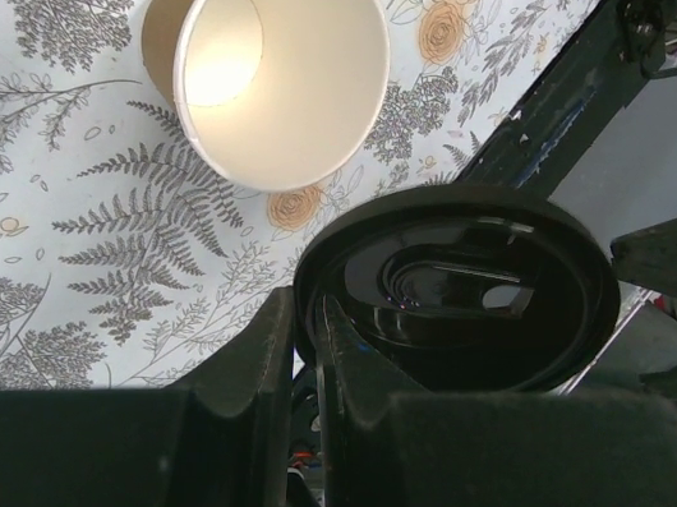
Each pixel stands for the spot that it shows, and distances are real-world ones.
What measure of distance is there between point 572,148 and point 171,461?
52.0 centimetres

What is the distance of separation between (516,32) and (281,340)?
0.348 m

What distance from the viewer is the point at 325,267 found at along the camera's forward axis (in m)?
0.140

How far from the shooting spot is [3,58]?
0.197m

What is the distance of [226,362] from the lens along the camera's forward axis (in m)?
0.090

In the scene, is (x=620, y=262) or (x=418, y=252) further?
(x=418, y=252)

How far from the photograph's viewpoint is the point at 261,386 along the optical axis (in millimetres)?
79

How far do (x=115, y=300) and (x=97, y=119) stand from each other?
105 mm

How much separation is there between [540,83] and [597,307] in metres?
0.329

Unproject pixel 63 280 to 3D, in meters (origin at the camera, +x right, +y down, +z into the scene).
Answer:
(-0.146, 0.014, 0.257)

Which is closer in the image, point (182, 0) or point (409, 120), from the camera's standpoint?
point (182, 0)

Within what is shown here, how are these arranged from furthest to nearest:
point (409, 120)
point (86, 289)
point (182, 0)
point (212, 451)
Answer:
point (409, 120), point (86, 289), point (182, 0), point (212, 451)

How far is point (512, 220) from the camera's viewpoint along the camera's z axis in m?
0.132

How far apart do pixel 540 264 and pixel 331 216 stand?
0.216 m

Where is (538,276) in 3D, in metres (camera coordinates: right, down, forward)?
(0.056, 0.006, 0.143)

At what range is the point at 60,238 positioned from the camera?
245 mm

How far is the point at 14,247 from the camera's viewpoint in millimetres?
234

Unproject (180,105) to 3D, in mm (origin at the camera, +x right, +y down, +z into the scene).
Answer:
(-51, -48, 159)

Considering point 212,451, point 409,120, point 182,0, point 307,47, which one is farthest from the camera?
point 409,120

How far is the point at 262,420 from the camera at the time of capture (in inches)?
2.86

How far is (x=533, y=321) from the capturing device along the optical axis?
0.501ft

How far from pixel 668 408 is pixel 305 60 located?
0.220 metres

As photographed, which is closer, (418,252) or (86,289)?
(418,252)
